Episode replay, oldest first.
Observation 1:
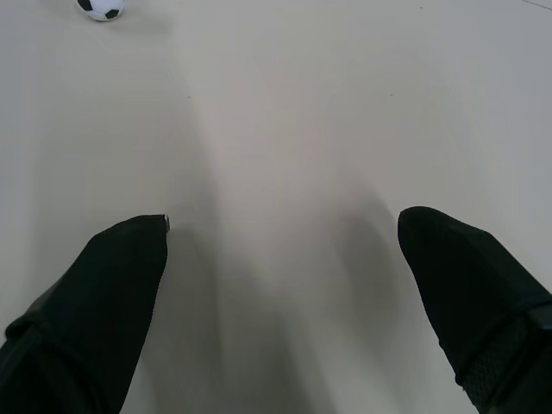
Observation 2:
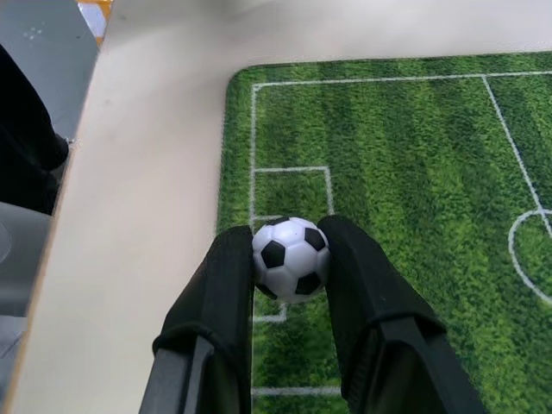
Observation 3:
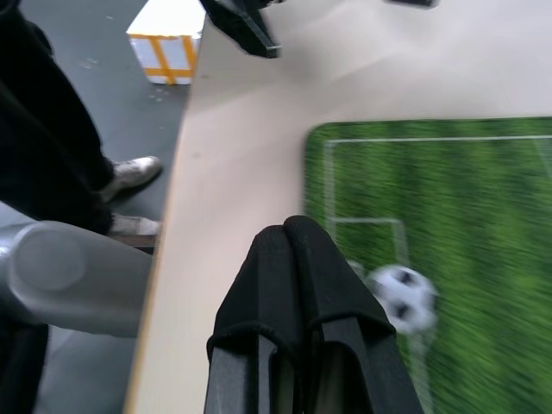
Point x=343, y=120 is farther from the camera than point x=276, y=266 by 12.5 centimetres.
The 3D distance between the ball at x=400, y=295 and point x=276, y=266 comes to 7.7 centimetres.
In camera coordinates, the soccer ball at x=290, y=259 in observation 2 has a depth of 8.2 centimetres.
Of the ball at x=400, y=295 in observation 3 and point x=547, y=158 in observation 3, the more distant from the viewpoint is point x=547, y=158 in observation 3.
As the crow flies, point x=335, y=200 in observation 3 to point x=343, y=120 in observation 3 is 5.7 centimetres.
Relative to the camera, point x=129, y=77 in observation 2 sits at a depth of 16.9 centimetres.
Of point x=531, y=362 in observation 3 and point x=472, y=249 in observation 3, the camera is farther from point x=472, y=249 in observation 3.
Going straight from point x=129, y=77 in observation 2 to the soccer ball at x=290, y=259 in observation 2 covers 13.9 centimetres.
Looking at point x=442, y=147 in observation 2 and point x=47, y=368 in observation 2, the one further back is point x=442, y=147 in observation 2.
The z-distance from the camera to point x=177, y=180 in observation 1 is 10.8 centimetres.
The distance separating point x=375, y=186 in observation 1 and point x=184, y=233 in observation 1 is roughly 6.6 centimetres.
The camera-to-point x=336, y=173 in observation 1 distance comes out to 11.9 centimetres.
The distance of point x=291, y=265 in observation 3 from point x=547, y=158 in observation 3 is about 16.5 centimetres.
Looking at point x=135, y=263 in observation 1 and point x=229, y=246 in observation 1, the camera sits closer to point x=135, y=263 in observation 1.
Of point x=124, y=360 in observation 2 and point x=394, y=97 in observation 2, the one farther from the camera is point x=394, y=97 in observation 2.
